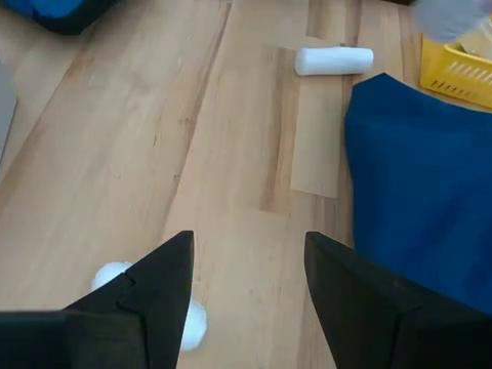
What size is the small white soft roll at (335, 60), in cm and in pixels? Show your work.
Physical size ≈ 8.1 cm
Edge pixels: (295, 62), (373, 60)
Size in the image = √((373 − 295)² + (62 − 60)²) = 78 px
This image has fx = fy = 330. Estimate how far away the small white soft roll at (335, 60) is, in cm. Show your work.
Distance = focal length × physical size / size in the image = 330 × 8.1 / 78 = 34.3 cm
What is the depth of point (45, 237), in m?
0.24
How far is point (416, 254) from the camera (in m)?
0.22
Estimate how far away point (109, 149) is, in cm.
28.5
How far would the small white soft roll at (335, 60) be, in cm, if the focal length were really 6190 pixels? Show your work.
Distance = focal length × physical size / size in the image = 6190 × 8.1 / 78 = 642.8 cm
